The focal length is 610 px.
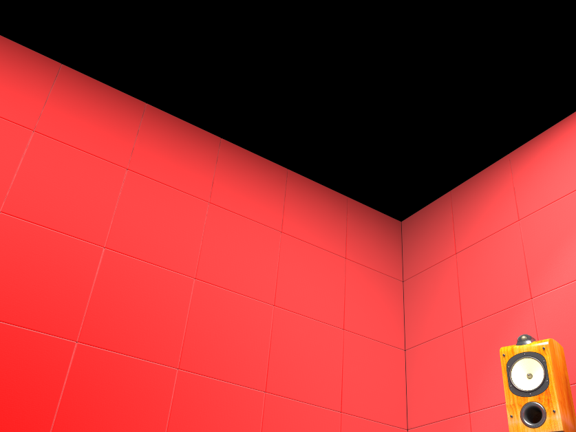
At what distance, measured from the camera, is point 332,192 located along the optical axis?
166 inches

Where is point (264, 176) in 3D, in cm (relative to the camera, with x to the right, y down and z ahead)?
(-15, -25, 392)

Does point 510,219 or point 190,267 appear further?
point 510,219

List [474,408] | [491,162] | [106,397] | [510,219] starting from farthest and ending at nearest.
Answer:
[491,162], [510,219], [474,408], [106,397]

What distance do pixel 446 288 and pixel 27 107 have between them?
2620mm

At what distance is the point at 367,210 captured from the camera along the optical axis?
14.2 feet

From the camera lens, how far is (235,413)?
10.1 ft

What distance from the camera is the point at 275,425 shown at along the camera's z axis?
10.4 feet

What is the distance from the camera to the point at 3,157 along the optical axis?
9.90 ft

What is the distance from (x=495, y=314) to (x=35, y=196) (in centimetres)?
250

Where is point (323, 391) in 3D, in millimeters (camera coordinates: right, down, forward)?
(198, 986, 3438)

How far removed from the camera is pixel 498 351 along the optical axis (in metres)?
3.27

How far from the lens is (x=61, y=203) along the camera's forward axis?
3078mm

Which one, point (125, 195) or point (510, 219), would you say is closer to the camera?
point (125, 195)

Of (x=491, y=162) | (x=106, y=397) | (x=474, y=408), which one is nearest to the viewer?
(x=106, y=397)

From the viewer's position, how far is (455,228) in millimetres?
3933

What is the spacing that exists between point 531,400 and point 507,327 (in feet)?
3.17

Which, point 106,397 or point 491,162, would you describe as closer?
point 106,397

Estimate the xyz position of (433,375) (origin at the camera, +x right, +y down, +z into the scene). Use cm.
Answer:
(87, 96, 362)

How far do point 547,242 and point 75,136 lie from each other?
259cm

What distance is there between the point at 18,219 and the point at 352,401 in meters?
2.04

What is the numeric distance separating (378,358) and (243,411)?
40.6 inches

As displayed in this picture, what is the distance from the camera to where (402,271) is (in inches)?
167
